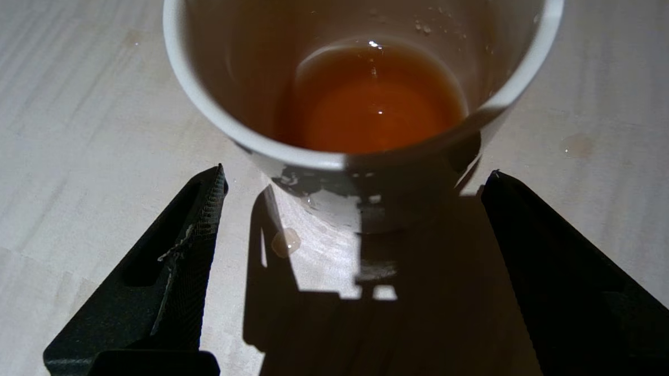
[request] Where along the depth axis is the surface at (297,214), counting from the camera?
[reply] ~0.17 meters
[request] Would you say the surface at (554,155) lies more than 0.07 meters from where the camera is? Write 1 for yes and 0 for no.
[reply] 1
[request] How far does the surface at (505,148) lie from the point of view of this shot?
[reply] ~0.16 meters
[request] From this vantage point, how far off is the surface at (297,297)?
[reply] ~0.16 meters
[request] Where along the depth axis is the surface at (599,153), counting from the camera?
[reply] ~0.16 meters
[request] What's the as-the-crow-flies distance from the surface at (599,153) to the surface at (597,175)?
[reply] ~0.01 meters
